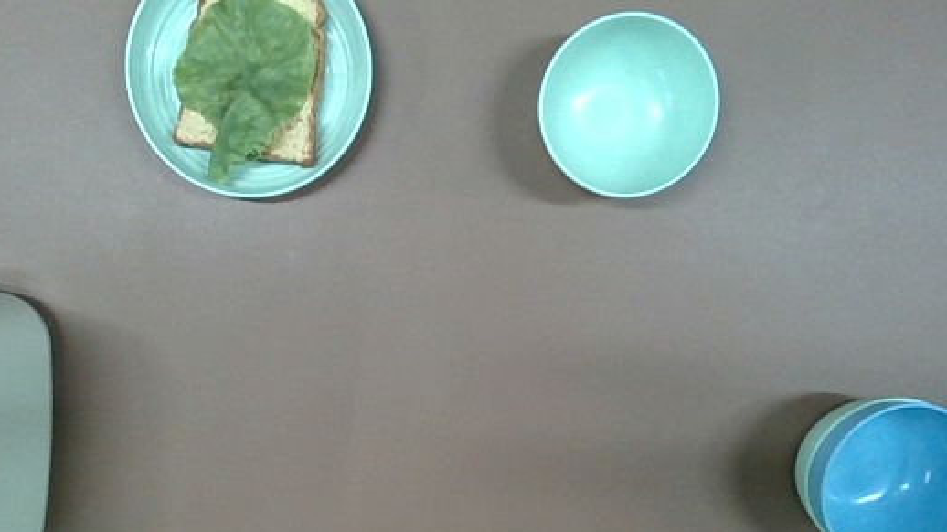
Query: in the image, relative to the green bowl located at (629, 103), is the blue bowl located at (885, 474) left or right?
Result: Right
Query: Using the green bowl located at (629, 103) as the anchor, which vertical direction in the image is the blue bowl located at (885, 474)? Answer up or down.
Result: Down
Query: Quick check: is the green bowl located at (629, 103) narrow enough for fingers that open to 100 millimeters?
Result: No
